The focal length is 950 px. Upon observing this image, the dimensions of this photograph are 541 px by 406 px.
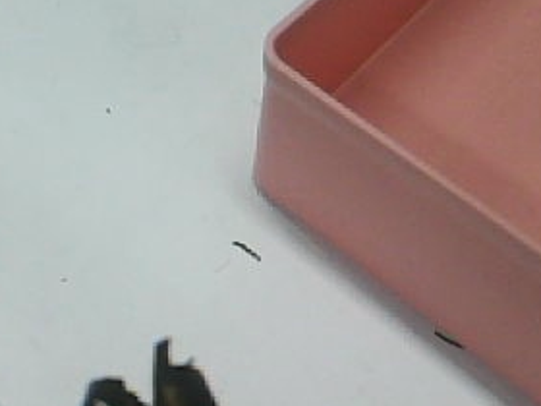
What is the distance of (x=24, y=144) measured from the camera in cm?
45.5

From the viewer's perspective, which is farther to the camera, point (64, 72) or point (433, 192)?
point (64, 72)

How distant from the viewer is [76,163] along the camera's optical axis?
0.46m

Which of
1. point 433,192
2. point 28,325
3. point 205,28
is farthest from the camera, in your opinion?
point 205,28

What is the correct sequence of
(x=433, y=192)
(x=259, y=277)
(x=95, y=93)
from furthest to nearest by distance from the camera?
(x=95, y=93) > (x=259, y=277) > (x=433, y=192)

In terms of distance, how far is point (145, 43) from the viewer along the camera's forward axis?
499 millimetres

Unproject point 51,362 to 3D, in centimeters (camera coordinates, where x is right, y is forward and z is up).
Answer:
(-9.4, 40.4, -6.9)

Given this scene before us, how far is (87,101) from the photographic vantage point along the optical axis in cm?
47.5

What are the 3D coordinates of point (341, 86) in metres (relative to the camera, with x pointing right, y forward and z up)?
(0.036, 0.498, 0.060)

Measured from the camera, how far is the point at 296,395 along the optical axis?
1.370 ft

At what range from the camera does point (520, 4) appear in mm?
547

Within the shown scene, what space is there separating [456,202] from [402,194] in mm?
26

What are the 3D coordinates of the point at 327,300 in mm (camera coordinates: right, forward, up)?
(25, 443, -44)

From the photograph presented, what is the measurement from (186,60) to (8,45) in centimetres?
9.4

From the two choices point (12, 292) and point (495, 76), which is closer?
point (12, 292)

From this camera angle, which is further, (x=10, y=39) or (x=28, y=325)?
(x=10, y=39)

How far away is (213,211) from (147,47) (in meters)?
0.10

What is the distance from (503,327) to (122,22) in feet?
0.81

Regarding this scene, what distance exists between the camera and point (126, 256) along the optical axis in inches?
17.16

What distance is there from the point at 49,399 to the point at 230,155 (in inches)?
5.94

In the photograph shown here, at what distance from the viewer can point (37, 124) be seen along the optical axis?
1.515 feet

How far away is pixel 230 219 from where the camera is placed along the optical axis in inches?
17.91

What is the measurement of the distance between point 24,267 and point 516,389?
0.732ft
